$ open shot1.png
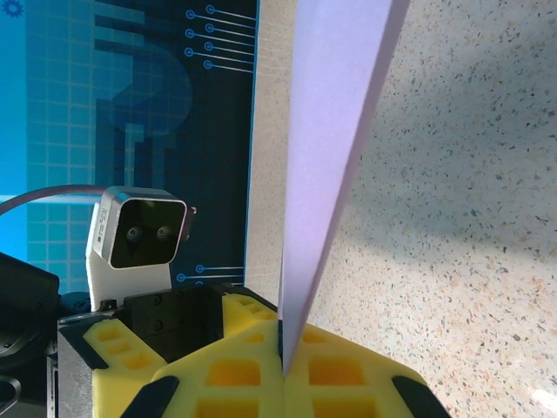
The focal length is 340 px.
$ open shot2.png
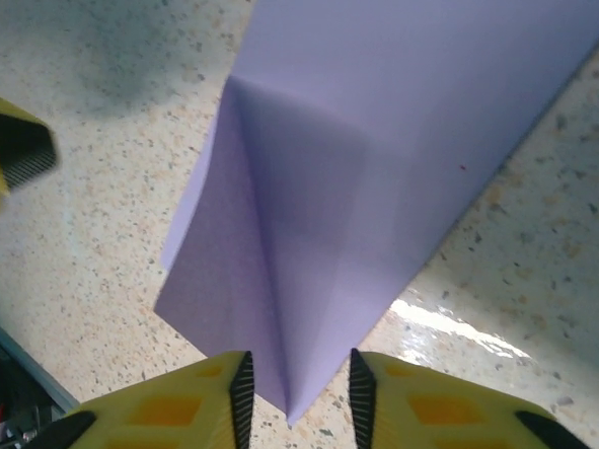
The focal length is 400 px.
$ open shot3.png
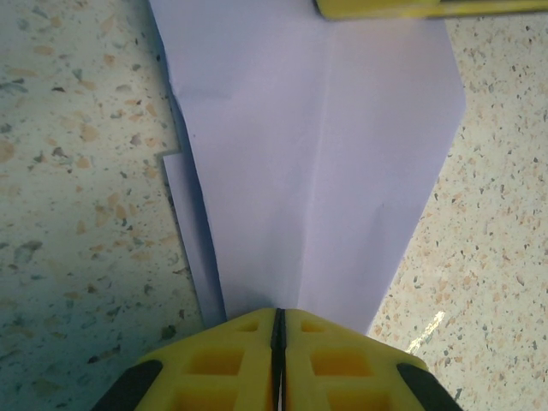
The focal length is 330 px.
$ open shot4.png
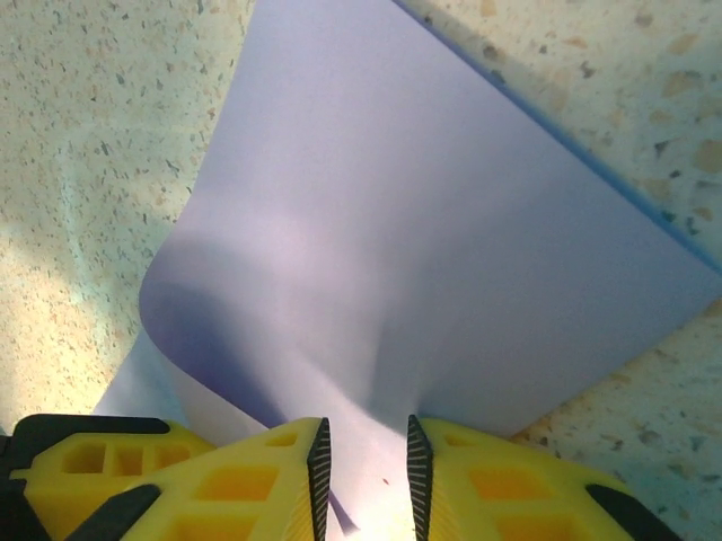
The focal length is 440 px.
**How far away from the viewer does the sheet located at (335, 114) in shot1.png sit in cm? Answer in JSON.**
{"result_cm": 4.9}

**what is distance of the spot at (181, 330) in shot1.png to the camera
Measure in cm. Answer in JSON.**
{"result_cm": 21.5}

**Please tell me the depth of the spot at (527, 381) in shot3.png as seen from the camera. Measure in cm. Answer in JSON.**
{"result_cm": 14.0}

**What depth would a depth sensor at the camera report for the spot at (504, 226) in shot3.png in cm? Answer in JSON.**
{"result_cm": 13.5}

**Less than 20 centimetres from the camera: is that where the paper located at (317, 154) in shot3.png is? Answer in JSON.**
{"result": true}

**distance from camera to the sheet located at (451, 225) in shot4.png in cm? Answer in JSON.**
{"result_cm": 8.0}

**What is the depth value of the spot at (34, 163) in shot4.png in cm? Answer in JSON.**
{"result_cm": 18.8}

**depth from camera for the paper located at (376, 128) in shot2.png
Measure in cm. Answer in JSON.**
{"result_cm": 11.8}

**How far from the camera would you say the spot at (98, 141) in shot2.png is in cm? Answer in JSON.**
{"result_cm": 21.4}

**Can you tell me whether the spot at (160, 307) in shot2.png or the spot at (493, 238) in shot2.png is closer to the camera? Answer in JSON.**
{"result": "spot at (493, 238) in shot2.png"}

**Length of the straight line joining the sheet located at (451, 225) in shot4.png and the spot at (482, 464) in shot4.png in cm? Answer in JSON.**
{"result_cm": 4.0}

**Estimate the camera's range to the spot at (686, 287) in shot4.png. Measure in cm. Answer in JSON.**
{"result_cm": 6.1}

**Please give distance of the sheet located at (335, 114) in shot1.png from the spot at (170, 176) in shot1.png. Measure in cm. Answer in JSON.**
{"result_cm": 69.8}

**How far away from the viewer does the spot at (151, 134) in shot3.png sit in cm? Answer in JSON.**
{"result_cm": 8.2}

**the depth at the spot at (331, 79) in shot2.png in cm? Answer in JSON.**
{"result_cm": 12.4}

